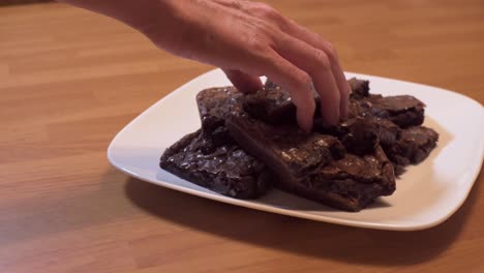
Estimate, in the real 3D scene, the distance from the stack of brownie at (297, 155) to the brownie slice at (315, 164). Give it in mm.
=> 12 mm.
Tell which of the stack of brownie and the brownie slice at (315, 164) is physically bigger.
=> The stack of brownie.
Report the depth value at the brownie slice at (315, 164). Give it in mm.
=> 512 mm.
